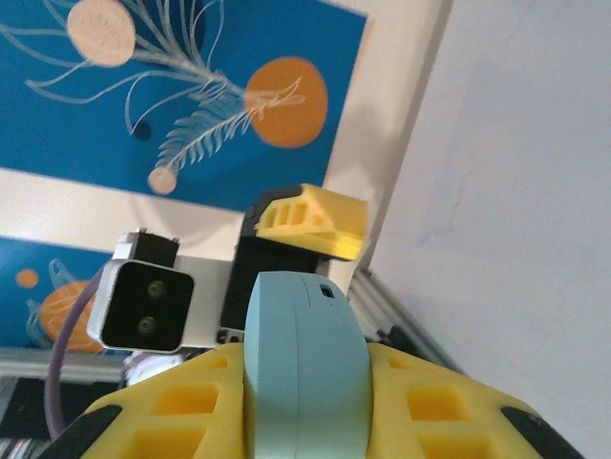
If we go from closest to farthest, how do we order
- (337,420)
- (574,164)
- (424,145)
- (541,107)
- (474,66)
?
(337,420)
(574,164)
(541,107)
(474,66)
(424,145)

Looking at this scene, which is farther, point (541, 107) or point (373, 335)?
point (373, 335)

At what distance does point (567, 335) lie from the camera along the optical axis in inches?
14.28

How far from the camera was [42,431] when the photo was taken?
727 mm

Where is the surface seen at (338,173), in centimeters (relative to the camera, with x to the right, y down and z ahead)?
(7.4, -11.2, 77.0)

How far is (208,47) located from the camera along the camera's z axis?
0.65m

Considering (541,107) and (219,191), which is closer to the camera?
(541,107)

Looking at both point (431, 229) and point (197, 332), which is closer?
point (197, 332)

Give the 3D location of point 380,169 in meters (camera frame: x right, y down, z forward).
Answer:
(0.164, -0.123, 0.789)

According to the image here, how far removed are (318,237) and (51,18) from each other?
67.7 cm

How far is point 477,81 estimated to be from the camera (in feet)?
1.83

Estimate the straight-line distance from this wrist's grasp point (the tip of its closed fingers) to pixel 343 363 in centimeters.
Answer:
2.0

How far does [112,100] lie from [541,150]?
0.66 metres

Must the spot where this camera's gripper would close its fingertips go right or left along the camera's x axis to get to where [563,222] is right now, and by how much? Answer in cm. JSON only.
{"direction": "right", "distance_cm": 27.1}

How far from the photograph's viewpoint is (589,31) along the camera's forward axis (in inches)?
15.63

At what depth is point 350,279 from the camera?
2.808 ft

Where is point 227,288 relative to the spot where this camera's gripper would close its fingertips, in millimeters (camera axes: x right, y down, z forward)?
(-44, 0, 120)

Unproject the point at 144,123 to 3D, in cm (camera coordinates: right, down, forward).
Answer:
(-28.2, -18.6, 66.5)

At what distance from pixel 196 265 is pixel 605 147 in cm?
39.6

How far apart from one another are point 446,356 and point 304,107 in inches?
19.43

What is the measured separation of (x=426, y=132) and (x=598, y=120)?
313mm

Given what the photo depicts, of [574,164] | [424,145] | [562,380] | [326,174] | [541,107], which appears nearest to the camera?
[562,380]

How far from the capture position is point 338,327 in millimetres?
84

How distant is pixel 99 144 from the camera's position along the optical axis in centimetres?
66.0

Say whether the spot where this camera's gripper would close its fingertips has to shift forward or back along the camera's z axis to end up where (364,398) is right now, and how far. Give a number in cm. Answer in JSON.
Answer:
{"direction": "back", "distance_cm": 2.8}

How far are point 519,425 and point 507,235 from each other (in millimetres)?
452

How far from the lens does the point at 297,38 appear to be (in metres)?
0.67
